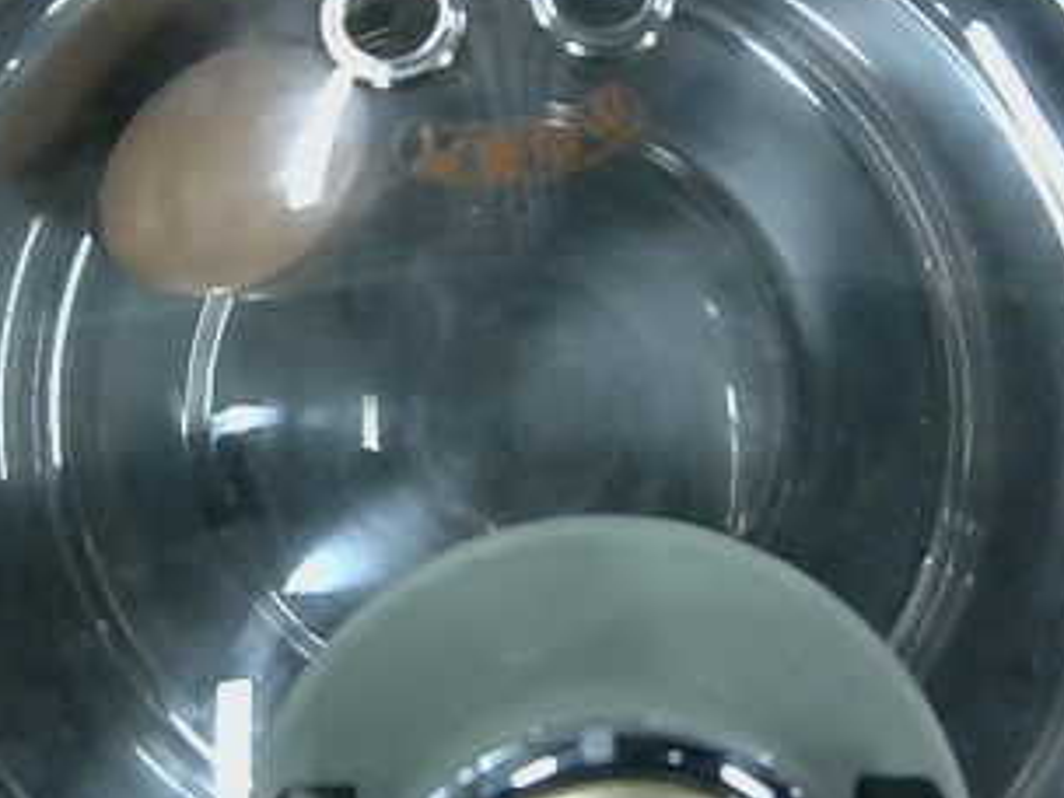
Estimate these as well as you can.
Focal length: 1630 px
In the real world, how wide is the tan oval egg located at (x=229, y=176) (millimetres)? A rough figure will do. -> 44 millimetres
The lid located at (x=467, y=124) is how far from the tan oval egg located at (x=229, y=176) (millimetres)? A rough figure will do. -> 39 millimetres
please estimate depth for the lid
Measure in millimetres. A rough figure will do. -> 260 millimetres
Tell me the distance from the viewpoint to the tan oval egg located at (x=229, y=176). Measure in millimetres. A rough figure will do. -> 249 millimetres
